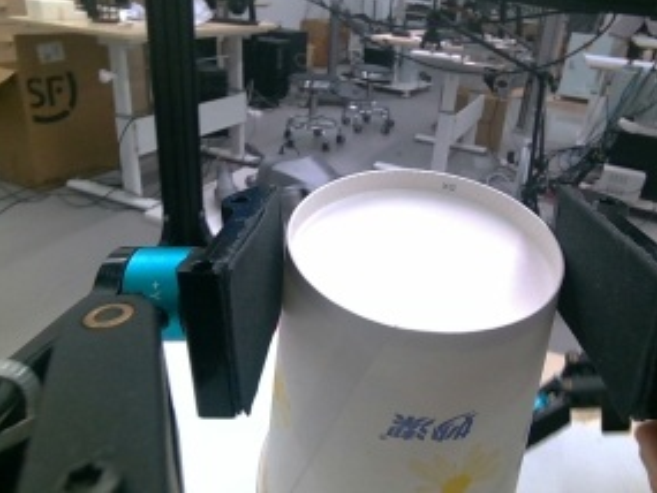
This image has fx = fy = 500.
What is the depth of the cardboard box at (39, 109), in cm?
202.9
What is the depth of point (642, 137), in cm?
249.3
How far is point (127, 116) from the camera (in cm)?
198.3
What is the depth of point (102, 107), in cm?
229.4
